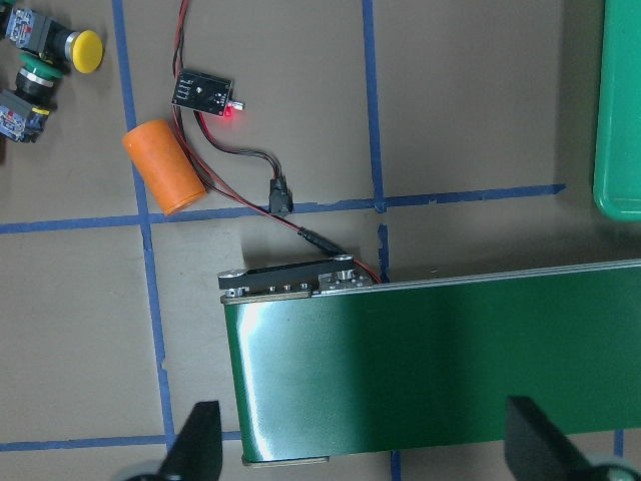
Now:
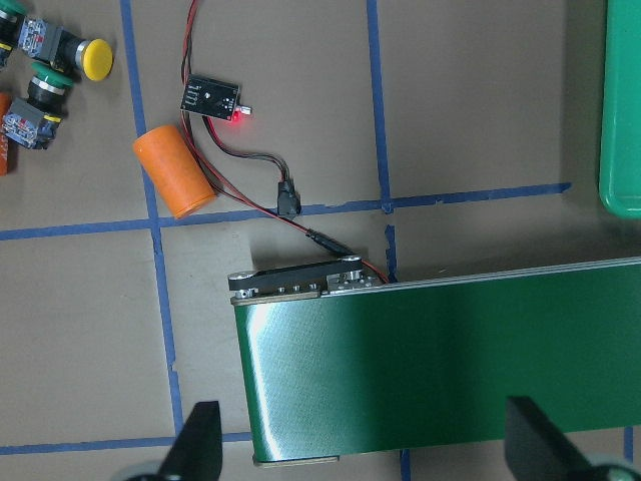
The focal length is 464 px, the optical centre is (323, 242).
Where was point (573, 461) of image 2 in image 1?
on the gripper
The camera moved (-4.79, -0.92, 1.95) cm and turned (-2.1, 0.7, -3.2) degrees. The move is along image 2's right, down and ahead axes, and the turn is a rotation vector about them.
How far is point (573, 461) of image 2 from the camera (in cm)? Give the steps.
Same point in image 1: it moves with the camera, so can't triangulate
Depth ≈ 11.0 cm
